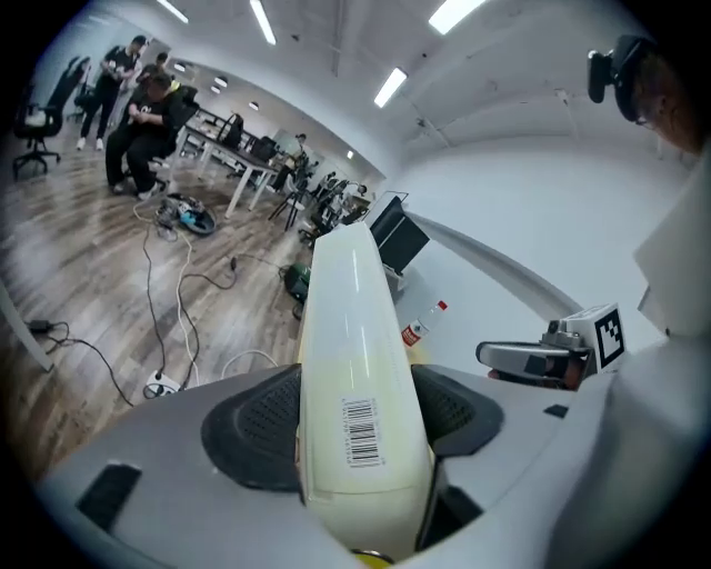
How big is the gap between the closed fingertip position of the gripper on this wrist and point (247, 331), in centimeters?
116.0

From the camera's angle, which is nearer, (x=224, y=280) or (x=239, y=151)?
(x=224, y=280)

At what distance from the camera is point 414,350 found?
646 millimetres

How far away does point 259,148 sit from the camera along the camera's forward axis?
2.46 meters

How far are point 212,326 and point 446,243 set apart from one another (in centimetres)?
218.1

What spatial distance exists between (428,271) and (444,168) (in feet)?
6.23

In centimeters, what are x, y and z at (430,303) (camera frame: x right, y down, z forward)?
(70.9, 20.0, 151.9)

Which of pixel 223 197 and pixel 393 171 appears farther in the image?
pixel 393 171

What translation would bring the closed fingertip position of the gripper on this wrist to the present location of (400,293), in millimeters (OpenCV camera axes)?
(516, 75, 1830)

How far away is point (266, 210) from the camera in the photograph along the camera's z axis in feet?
8.88

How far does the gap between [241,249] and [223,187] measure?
1846mm

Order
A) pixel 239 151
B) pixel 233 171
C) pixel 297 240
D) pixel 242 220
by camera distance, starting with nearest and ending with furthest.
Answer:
pixel 239 151 < pixel 242 220 < pixel 297 240 < pixel 233 171

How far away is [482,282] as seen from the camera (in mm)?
1171

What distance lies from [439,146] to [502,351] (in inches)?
160.78

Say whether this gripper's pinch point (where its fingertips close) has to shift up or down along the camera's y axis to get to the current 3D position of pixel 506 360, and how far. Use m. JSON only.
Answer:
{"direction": "down", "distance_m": 0.027}

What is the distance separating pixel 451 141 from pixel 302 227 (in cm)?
332.0

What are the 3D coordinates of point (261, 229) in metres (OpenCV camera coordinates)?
(-1.316, -0.749, 2.109)

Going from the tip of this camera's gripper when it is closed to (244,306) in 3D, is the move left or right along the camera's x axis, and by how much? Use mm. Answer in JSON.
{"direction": "left", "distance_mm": 827}

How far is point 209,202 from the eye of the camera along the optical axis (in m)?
1.65

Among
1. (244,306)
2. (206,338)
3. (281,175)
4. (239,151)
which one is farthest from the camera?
(281,175)

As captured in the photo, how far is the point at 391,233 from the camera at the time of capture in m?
1.47

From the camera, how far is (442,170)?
2228 millimetres

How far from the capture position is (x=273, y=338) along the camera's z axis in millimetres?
1080

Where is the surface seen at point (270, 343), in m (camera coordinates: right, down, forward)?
(-0.578, 0.413, 1.029)

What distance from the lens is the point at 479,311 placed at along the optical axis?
1.09 metres

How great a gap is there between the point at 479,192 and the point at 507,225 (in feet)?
2.10

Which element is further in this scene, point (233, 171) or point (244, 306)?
point (233, 171)
